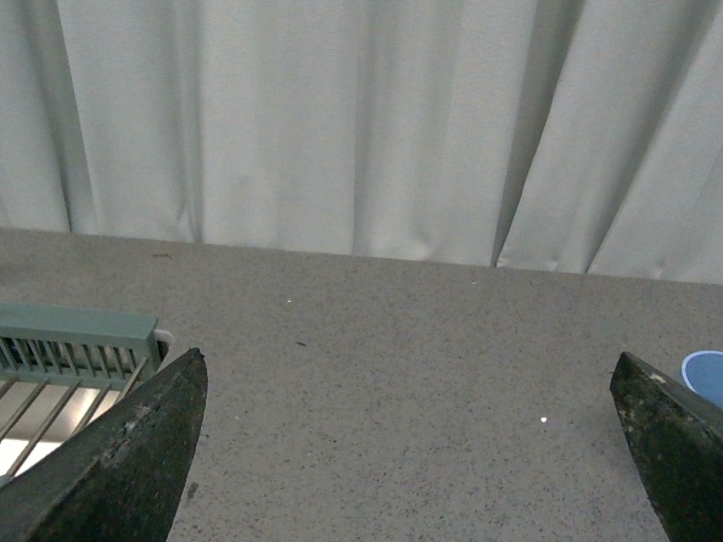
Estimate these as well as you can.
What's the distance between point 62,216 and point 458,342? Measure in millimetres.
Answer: 561 millimetres
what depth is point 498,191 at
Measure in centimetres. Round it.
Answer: 59 centimetres
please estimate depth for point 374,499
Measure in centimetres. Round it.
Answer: 36 centimetres
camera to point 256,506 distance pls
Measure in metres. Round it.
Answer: 0.35 metres
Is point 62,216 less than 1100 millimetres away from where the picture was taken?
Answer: yep
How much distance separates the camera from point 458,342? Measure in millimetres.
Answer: 521 millimetres
